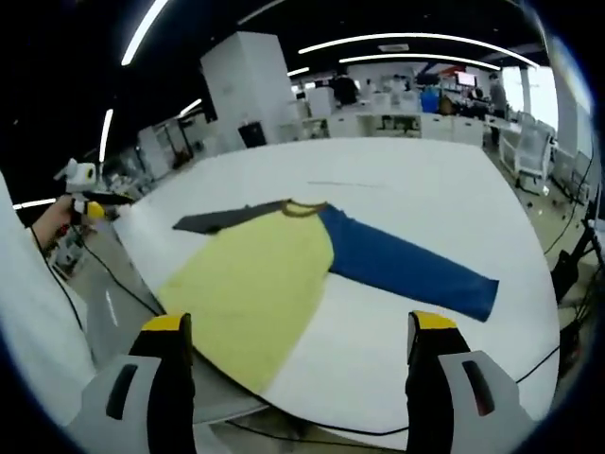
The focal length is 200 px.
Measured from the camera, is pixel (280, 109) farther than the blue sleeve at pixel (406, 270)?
Yes

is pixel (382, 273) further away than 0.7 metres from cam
No

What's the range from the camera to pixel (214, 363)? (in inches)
9.4 inches or so.

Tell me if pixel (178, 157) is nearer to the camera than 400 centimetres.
No

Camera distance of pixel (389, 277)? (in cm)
Around 29.7 centimetres.

